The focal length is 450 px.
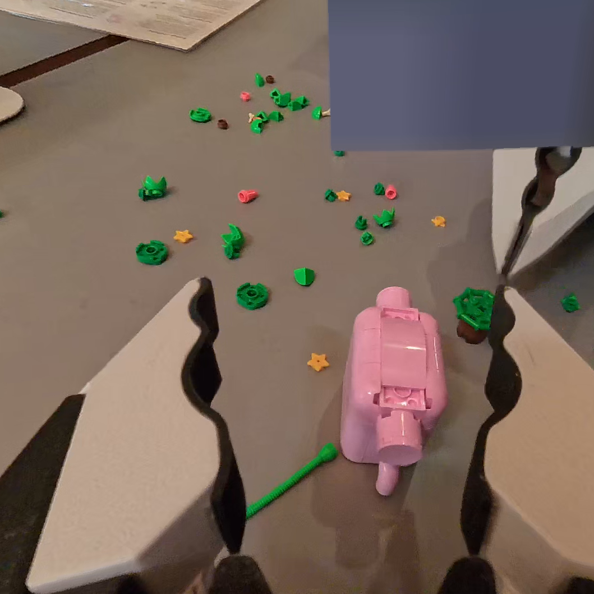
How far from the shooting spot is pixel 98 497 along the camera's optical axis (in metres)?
0.072

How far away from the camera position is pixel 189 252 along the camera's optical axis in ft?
0.884

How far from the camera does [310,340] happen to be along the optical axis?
8.94 inches

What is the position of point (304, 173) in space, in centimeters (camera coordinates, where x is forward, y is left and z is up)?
(33.3, -1.0, 8.7)

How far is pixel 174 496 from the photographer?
71mm

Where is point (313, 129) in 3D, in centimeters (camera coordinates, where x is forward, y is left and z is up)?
(37.9, -1.9, 13.4)

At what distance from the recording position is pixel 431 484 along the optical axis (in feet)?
0.571

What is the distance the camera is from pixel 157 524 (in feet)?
0.219

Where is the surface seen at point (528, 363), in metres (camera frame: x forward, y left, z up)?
(0.090, -0.050, -0.015)

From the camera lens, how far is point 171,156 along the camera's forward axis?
1.112 feet

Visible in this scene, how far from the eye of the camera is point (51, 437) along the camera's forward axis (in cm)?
8.5

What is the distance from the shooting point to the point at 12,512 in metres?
0.072
